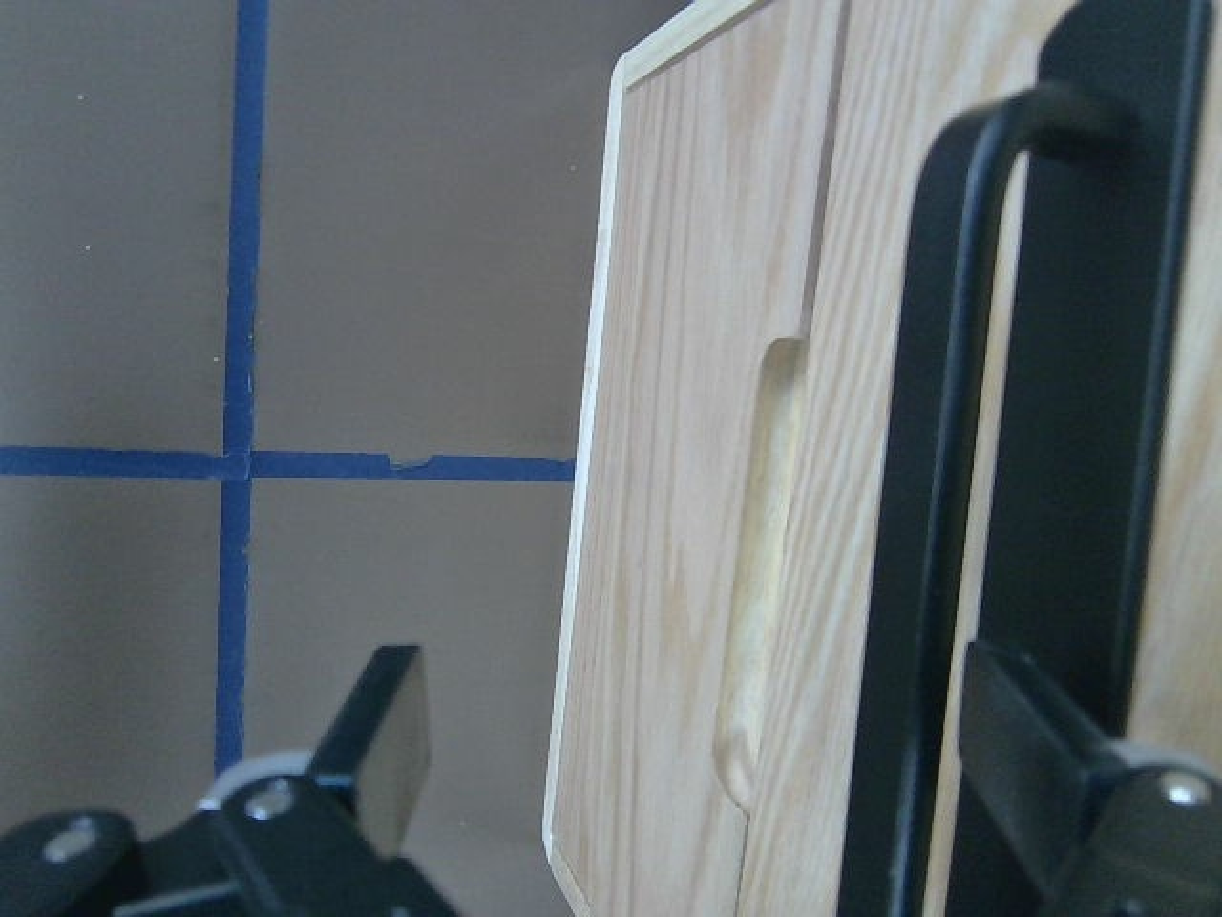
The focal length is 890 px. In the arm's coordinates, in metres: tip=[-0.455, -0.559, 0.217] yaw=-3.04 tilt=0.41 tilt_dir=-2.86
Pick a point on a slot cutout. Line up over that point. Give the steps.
Slot cutout: at (764, 572)
Spot straight below the gripper: (460, 489)
Error right in the image ≈ 0.050 m
Error up in the image ≈ -0.002 m
Image right, in the arm's axes = (cos(yaw), sin(yaw)) = (cos(-3.04), sin(-3.04)) = (-0.995, -0.101)
Image up, in the arm's axes = (-sin(yaw), cos(yaw)) = (0.101, -0.995)
Move = error right × image right + error up × image up = 0.050 × (-0.995, -0.101) + (-0.002) × (0.101, -0.995) = (-0.050, -0.003) m
Target = tip + move = (-0.455, -0.559) + (-0.050, -0.003) = (-0.505, -0.562) m
Length of the move = √((-0.050)² + (-0.003)²) = 0.050 m
Already lined up (within 0.02 m)? 0.050 ≥ 0.02, so no
